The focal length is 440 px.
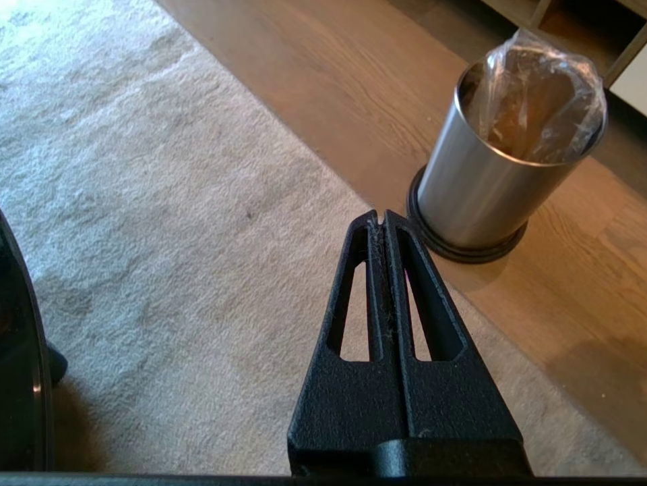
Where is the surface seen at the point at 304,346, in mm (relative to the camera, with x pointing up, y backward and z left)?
(-175, -742, 31)

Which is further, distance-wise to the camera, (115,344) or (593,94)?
(115,344)

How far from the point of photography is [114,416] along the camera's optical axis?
0.702 metres

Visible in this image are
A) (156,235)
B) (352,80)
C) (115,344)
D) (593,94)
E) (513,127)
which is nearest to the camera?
(593,94)

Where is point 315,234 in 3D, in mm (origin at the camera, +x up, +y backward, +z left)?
(14, -824, 15)

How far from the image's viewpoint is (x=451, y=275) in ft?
2.591

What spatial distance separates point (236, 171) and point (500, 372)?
0.611 meters

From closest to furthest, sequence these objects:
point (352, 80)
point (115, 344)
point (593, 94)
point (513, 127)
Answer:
point (593, 94) < point (513, 127) < point (115, 344) < point (352, 80)

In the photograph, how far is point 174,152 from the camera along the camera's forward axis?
89.9 centimetres

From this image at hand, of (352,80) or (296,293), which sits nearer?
(296,293)

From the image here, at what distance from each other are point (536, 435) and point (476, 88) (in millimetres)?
543

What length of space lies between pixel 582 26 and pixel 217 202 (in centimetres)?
78.8

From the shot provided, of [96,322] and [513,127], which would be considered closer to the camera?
[513,127]

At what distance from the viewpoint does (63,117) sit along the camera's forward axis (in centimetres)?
93.6

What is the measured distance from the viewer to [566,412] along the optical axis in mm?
694

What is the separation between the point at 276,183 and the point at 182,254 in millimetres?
222

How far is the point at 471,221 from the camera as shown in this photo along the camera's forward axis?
69.9cm

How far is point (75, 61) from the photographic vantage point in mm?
997

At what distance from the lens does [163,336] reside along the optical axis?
0.751 m

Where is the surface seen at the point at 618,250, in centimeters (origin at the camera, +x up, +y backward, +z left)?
(-1.4, -80.8, -56.0)

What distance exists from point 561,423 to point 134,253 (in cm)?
78.6

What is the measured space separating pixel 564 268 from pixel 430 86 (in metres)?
0.481

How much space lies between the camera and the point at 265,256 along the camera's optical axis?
808mm
